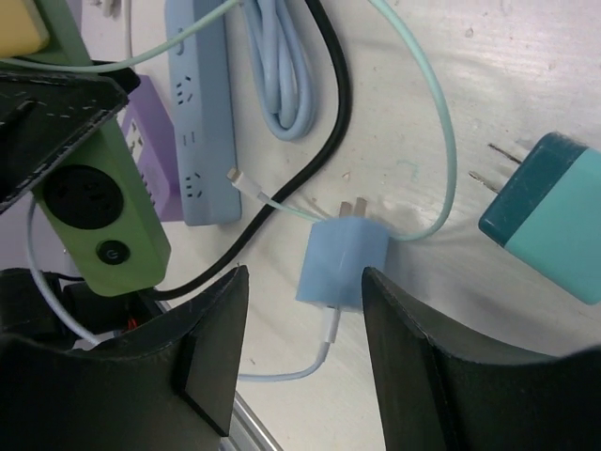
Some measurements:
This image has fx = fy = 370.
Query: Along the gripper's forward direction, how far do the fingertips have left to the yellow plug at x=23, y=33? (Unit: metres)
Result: 0.066 m from the fingertips.
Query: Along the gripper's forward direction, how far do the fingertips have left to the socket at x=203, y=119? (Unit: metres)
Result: 0.143 m from the fingertips.
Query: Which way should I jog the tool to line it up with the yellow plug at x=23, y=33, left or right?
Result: Left, that's it.
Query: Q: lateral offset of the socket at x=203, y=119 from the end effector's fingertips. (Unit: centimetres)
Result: Estimate: 7.2 cm left.
